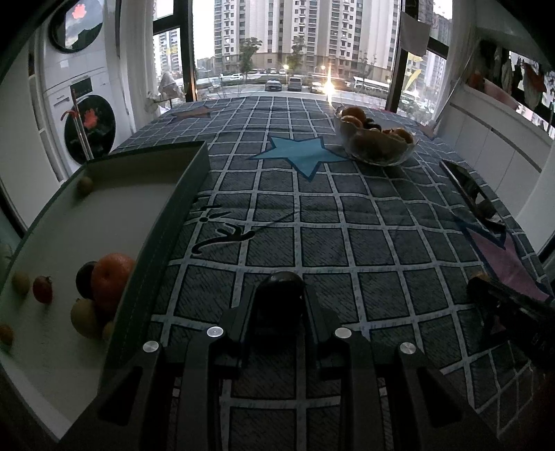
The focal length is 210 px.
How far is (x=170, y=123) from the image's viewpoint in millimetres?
381

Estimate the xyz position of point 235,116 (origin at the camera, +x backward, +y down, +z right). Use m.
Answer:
(-0.382, -0.246, -0.090)

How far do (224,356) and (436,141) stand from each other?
1.922 ft

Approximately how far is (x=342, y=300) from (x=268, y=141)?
0.245 m

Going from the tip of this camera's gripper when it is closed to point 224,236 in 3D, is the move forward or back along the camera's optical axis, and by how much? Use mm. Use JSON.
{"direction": "forward", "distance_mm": 28}

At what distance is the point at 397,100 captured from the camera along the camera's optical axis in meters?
1.393

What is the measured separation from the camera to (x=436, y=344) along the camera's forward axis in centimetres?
10.1

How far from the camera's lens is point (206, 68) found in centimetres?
136.5

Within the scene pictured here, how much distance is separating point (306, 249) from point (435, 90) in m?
2.134

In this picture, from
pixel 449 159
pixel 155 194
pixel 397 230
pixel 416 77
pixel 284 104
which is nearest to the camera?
pixel 397 230

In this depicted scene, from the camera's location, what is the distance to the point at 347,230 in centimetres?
16.9

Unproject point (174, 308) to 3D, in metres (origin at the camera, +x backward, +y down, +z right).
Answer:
(-0.115, 0.044, -0.065)

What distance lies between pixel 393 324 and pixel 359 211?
0.106m

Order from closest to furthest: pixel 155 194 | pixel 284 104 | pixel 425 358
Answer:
pixel 425 358
pixel 155 194
pixel 284 104

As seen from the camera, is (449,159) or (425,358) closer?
(425,358)

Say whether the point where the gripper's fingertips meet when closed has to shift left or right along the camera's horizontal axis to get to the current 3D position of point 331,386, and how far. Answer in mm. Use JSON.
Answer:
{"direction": "right", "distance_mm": 28}

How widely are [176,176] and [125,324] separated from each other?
180mm

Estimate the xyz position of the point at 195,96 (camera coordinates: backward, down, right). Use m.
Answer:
(-1.449, -1.199, -0.721)

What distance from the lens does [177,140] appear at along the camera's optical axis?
0.301 meters

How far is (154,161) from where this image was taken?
0.213m

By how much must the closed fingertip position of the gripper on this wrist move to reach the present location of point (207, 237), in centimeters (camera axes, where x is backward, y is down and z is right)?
(-2.5, -3.4, -5.4)

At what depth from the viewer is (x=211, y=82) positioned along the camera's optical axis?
145.7cm

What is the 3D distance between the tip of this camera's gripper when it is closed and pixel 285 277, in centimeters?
2.6

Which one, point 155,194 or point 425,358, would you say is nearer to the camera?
point 425,358

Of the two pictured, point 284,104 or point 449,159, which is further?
point 284,104

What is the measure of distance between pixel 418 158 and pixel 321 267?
0.304 m

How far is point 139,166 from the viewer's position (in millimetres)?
214
